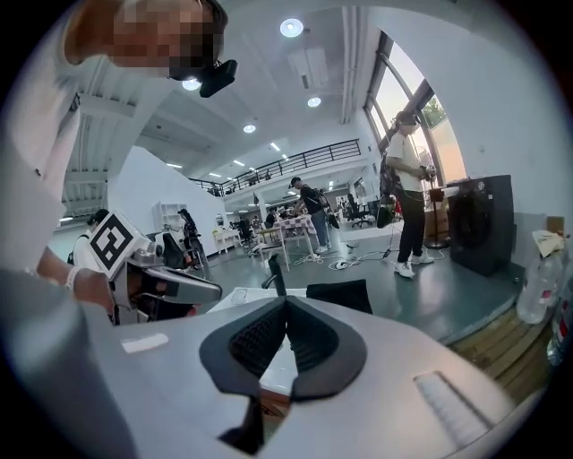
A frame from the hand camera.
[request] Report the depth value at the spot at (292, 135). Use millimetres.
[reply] 6138 mm
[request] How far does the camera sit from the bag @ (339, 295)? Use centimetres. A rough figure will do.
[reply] 43 cm
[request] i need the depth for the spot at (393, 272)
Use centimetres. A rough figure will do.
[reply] 125 cm
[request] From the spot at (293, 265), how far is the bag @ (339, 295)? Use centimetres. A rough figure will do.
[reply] 181 cm
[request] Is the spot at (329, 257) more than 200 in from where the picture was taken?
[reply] No
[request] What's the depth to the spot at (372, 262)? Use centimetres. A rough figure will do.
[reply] 163 cm
